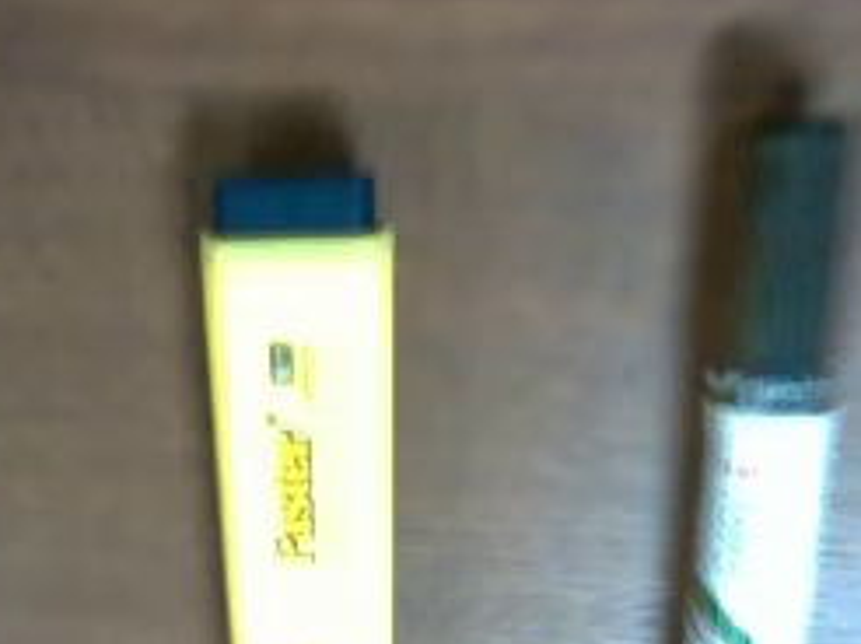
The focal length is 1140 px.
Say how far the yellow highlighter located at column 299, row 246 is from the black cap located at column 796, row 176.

Around 2.5 in, point to point.

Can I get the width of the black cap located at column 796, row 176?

About 0.4 in.

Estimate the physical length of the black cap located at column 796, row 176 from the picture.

1.3 in.

